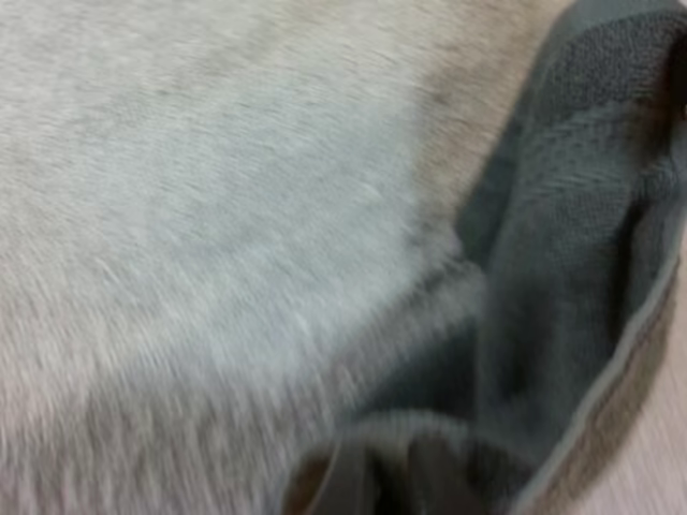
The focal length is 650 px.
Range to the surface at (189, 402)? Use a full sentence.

In camera coordinates, the surface at (189, 402) has a depth of 6 in.

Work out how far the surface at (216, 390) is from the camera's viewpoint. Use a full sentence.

Measured from the camera, the surface at (216, 390) is 6 in away.

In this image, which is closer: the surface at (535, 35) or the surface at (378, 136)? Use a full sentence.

When the surface at (535, 35) and the surface at (378, 136) are compared by distance to the camera, the closer is the surface at (378, 136).

